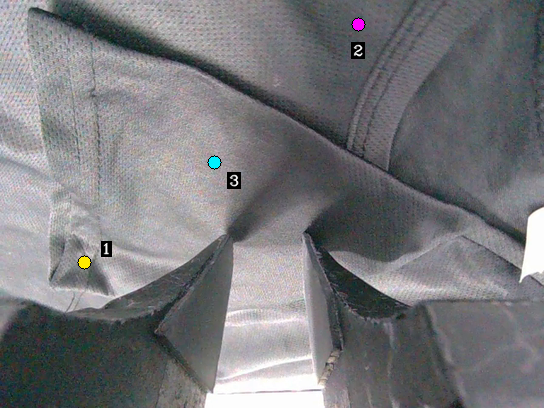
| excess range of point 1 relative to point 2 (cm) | 9.9 |
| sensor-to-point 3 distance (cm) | 12.7 |
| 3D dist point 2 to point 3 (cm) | 6.8 |
